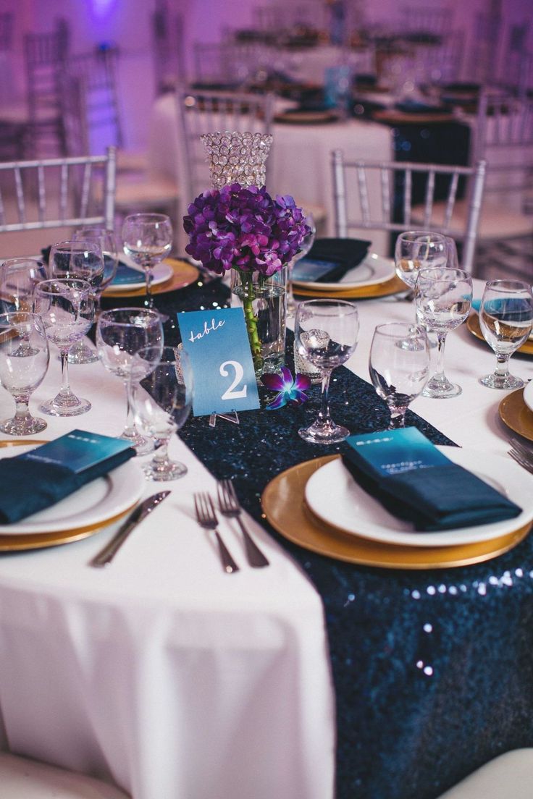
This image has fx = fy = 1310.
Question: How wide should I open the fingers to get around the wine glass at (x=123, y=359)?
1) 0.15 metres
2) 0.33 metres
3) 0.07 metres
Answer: 3

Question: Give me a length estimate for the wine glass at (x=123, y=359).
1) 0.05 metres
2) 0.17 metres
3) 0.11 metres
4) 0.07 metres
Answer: 2

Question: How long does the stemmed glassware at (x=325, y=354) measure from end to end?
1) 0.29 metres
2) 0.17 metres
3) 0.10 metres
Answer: 2

